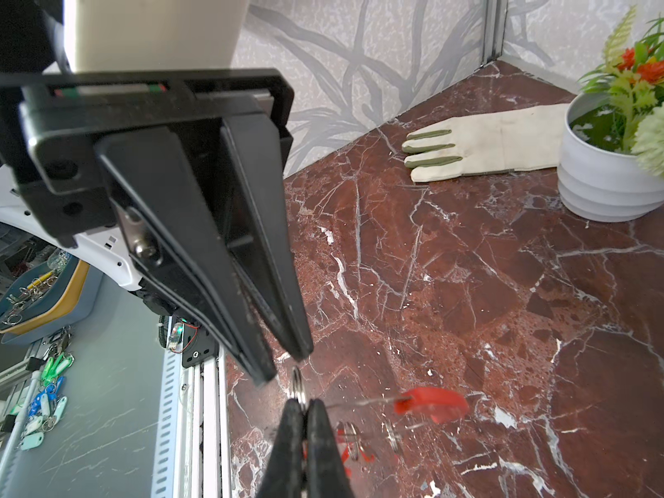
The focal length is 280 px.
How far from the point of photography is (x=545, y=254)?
1.302 ft

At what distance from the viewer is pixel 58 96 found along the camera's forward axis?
70 mm

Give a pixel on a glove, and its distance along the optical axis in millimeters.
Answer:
(482, 144), 516 millimeters

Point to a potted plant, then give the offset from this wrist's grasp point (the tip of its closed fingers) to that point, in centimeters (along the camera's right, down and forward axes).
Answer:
(611, 172), offset (29.9, -12.6, 23.5)

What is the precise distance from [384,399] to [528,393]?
150mm

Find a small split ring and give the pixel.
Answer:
(297, 384)

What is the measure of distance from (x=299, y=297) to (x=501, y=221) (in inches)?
17.12

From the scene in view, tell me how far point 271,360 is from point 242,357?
10 mm

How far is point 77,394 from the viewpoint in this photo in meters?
0.507

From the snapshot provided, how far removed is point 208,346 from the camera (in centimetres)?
46.5

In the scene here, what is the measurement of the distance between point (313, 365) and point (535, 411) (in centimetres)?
25.4

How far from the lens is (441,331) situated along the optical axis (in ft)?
1.252

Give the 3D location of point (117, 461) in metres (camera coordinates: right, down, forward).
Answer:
(-0.344, 0.319, 0.409)

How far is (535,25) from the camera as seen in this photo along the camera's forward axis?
0.587 meters

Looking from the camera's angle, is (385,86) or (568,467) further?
(385,86)

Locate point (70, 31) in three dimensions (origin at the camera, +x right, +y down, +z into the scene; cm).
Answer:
(-7.2, -5.6, 7.0)

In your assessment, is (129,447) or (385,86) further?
(385,86)

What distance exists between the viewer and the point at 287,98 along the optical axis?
12.3 centimetres

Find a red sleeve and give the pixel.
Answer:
(430, 402)

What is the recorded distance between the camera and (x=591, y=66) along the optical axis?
0.531 m
